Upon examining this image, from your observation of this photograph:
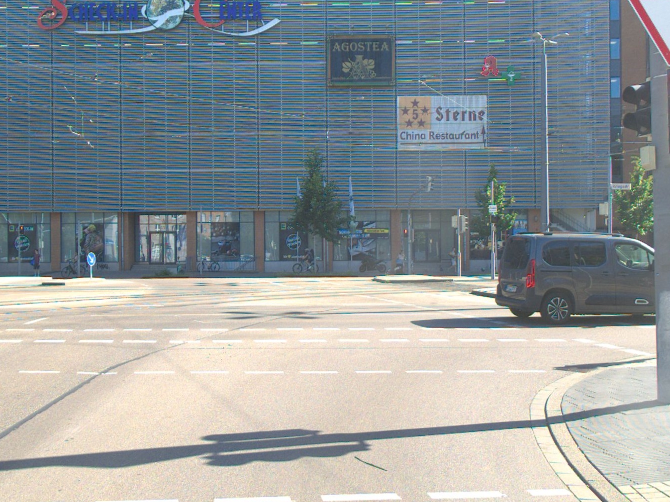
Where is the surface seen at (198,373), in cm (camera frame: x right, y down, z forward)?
(-166, 142, 973)

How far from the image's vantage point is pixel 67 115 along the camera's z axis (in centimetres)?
6211

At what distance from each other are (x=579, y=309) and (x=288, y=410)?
10501mm

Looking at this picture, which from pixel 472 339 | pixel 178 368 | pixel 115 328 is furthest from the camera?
pixel 115 328

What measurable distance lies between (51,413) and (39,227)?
59.2m

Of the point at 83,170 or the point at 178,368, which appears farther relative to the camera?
the point at 83,170

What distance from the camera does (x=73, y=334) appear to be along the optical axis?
13.6 meters

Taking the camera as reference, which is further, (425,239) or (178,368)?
(425,239)

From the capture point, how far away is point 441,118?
62697mm

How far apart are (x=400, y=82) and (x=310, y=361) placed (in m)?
54.0

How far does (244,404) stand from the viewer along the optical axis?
7.99 m

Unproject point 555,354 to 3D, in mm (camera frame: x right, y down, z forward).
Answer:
(3279, 1466, 12077)

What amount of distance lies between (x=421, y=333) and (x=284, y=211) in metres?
49.3

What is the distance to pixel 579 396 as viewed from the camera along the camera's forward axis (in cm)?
866

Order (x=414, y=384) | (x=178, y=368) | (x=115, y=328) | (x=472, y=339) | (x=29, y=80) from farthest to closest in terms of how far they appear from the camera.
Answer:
(x=29, y=80) > (x=115, y=328) > (x=472, y=339) > (x=178, y=368) > (x=414, y=384)

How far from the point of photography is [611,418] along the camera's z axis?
7.51 meters

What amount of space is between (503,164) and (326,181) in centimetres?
1660

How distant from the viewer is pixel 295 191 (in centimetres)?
6257

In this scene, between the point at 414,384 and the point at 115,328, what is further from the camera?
the point at 115,328

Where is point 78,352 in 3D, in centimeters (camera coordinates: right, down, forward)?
(-365, 138, 1131)

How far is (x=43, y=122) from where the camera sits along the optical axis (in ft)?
205

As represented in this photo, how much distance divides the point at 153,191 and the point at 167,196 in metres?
1.18

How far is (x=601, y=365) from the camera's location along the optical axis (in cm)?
1126
